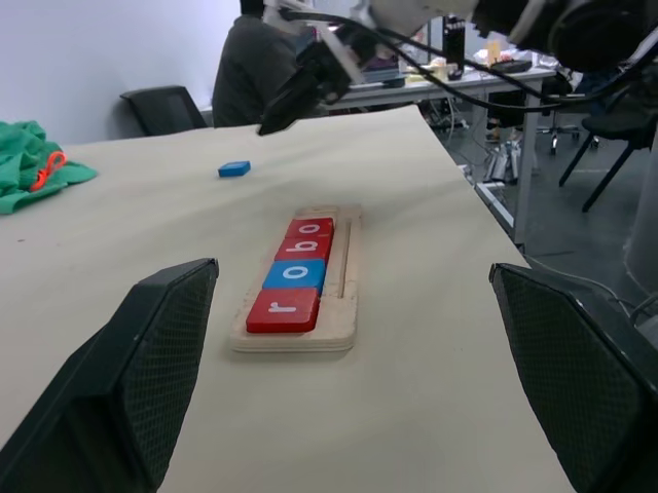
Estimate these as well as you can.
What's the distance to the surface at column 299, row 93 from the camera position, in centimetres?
35.8

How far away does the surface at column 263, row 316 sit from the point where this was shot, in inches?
7.4

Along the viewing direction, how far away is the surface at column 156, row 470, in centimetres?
6.6

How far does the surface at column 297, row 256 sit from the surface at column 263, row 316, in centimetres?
5.9

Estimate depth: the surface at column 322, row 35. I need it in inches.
12.9

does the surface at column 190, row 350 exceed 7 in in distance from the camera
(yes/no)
No

